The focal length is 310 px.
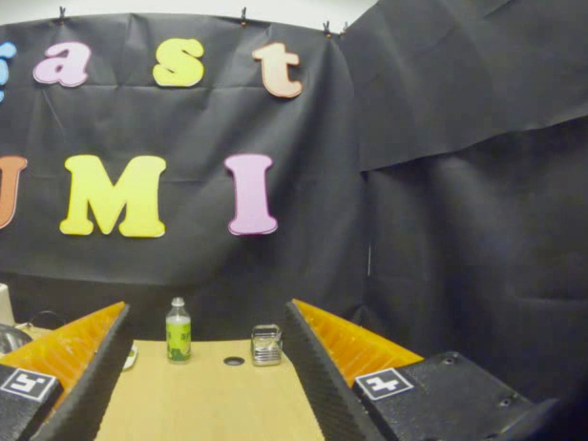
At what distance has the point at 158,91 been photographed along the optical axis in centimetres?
96.7

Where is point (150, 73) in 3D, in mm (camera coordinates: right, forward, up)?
(-523, 956, 649)

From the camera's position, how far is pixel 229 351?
0.797m

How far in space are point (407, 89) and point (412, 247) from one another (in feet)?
1.942

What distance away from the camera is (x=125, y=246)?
898 mm

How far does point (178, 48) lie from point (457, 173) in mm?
1146

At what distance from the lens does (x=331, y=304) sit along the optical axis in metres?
1.130

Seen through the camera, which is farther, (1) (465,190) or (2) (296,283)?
(2) (296,283)

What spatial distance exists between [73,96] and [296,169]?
35.50 inches

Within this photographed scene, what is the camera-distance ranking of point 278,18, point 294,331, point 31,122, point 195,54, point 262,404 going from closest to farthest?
point 294,331, point 262,404, point 31,122, point 195,54, point 278,18

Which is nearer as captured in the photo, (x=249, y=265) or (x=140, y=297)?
(x=140, y=297)

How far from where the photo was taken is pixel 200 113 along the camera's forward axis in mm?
1024

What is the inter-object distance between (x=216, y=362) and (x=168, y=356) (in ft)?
0.416

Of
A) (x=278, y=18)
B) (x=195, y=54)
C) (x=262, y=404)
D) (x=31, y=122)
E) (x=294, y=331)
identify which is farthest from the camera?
(x=278, y=18)

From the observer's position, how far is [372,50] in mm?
1069

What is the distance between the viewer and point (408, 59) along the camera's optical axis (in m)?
0.907

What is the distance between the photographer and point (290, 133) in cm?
110.8

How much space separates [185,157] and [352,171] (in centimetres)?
64.0

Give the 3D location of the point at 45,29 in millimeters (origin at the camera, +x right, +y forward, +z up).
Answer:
(-1001, 735, 944)

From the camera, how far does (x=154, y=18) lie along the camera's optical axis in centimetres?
95.4

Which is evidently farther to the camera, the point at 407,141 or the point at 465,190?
the point at 407,141

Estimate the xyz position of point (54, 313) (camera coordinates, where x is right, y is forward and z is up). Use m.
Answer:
(-0.758, 0.754, -0.392)

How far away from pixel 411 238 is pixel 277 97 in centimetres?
77.2
